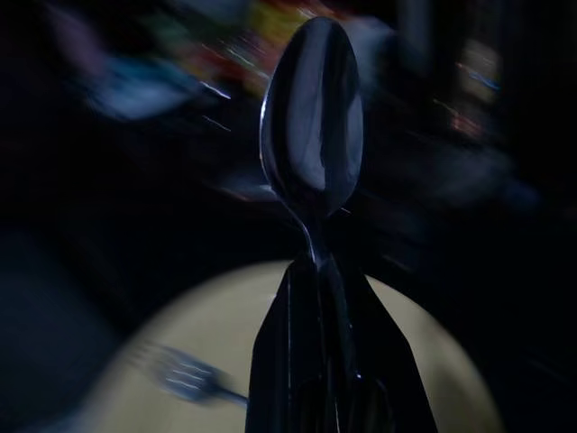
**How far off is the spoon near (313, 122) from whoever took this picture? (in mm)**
It's roughly 114 millimeters from the lens.

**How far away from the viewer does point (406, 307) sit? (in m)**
About 0.221 meters.

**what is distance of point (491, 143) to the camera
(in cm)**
Approximately 30.4 centimeters.

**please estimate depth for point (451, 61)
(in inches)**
It's roughly 11.5 inches from the lens.

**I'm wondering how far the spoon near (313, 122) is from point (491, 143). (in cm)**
approx 25.1 centimeters

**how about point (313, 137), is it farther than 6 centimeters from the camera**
Yes.

